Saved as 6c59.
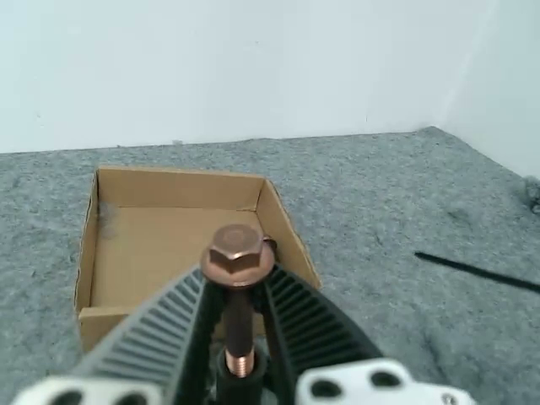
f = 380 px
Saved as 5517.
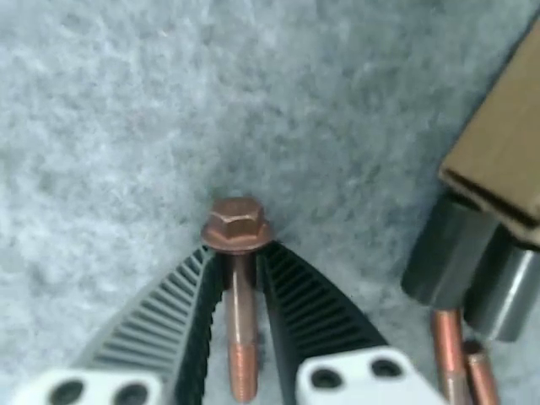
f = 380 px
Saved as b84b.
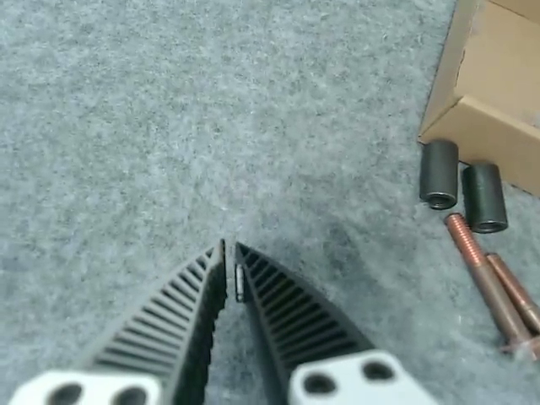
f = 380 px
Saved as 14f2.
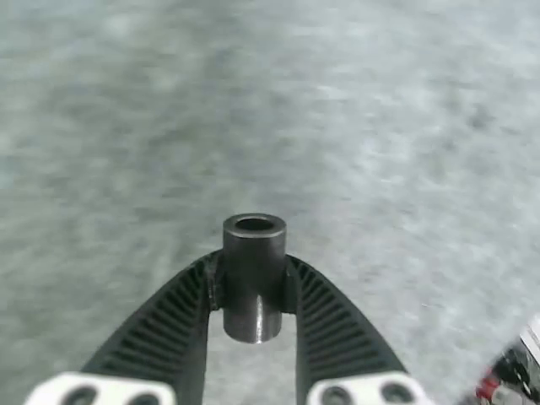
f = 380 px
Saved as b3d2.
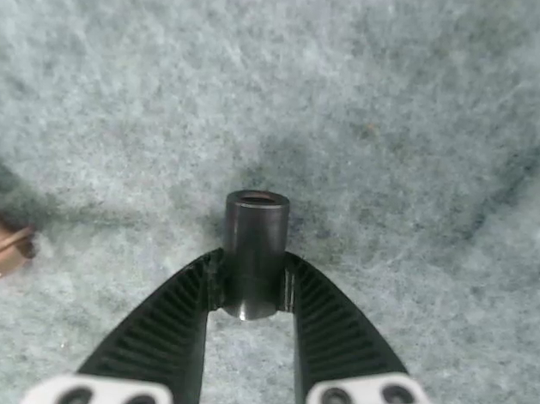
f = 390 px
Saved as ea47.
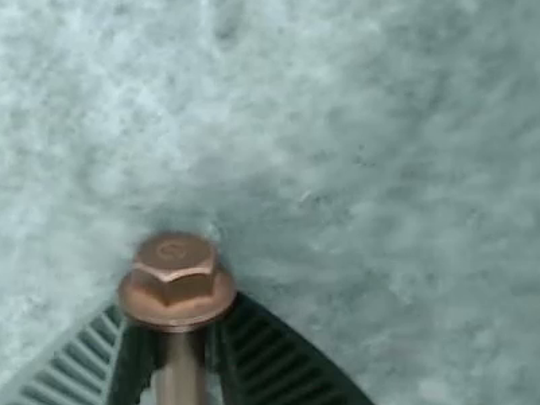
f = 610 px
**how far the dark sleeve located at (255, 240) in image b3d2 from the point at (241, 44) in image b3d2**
Around 0.055 m.

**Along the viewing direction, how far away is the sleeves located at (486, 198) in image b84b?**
It's roughly 0.193 m from the lens.

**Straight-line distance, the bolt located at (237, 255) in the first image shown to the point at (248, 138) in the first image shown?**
Around 0.452 m.

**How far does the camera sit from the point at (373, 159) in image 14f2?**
Close to 0.165 m.

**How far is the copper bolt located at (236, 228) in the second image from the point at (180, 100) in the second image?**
Roughly 0.042 m.

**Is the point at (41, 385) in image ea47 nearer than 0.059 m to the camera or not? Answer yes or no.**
No.

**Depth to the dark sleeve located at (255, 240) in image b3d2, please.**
About 0.109 m from the camera.

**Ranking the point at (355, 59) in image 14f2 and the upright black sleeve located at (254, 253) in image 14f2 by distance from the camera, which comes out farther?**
I think the point at (355, 59) in image 14f2.

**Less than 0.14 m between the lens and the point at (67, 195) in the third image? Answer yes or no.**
No.

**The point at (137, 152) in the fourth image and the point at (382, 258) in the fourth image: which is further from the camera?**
It's the point at (382, 258) in the fourth image.

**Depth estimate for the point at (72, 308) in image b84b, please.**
I'd say 0.163 m.

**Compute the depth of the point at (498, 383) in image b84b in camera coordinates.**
Maybe 0.173 m.

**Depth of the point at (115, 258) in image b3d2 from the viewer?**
I'd say 0.133 m.

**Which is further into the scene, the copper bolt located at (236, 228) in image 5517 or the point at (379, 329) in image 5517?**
That would be the point at (379, 329) in image 5517.

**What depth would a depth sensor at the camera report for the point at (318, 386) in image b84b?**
The point at (318, 386) in image b84b sits about 0.075 m away.

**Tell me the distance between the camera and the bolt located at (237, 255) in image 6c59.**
0.108 m or so.

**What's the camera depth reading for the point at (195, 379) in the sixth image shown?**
Its depth is about 0.114 m.

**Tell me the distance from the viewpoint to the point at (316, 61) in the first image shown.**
Roughly 0.515 m.

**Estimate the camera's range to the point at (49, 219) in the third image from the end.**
That's 0.131 m.

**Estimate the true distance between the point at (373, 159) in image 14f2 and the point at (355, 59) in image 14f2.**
0.043 m

